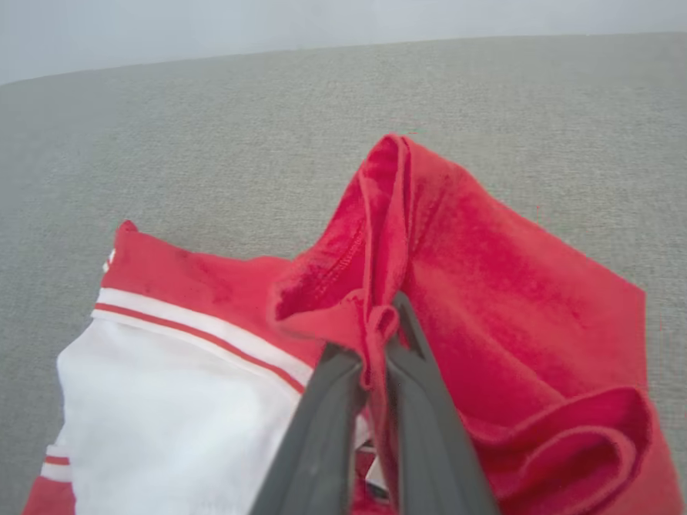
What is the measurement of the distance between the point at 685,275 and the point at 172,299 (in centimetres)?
26.6

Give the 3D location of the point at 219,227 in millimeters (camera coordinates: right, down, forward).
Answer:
(-77, -18, 248)

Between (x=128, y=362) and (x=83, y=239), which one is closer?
(x=128, y=362)

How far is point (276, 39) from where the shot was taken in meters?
0.551

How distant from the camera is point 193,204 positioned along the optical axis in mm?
266

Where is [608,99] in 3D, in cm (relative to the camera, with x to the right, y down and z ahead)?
(18.5, -11.1, 25.1)

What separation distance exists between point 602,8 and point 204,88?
17.73 inches

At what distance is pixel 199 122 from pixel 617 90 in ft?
1.035

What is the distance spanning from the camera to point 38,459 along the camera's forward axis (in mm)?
200

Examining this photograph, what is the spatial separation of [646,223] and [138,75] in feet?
1.519

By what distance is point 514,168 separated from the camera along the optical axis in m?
0.227

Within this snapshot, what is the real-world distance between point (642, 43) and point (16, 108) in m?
0.601

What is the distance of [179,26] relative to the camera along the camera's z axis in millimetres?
568

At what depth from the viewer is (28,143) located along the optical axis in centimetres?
36.9

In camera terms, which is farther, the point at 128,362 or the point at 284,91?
the point at 284,91

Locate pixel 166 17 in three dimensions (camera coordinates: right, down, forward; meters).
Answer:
(-0.236, -0.323, 0.561)

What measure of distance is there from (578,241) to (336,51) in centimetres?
29.6

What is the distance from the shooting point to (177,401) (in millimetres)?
184

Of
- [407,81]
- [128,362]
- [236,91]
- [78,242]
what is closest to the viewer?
[128,362]

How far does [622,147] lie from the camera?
22.1 centimetres

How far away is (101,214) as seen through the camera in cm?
28.0

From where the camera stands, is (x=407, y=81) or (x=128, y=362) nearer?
(x=128, y=362)

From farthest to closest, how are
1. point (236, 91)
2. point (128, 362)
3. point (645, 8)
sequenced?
point (645, 8), point (236, 91), point (128, 362)
